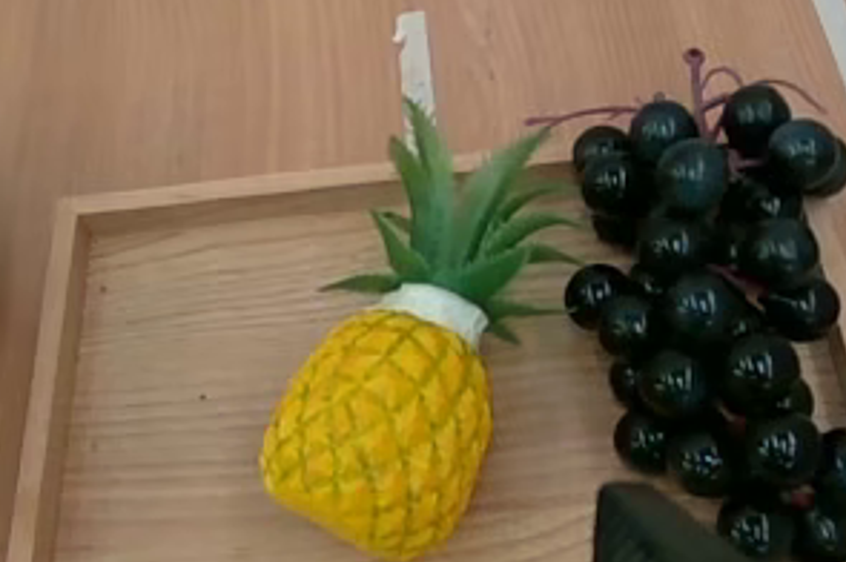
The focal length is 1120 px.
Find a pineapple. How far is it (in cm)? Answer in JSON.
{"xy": [379, 434], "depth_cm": 29.0}
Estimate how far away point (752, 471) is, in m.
0.29
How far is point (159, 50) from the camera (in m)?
0.46
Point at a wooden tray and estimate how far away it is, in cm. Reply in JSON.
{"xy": [150, 554], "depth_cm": 33.8}
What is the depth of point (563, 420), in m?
0.35
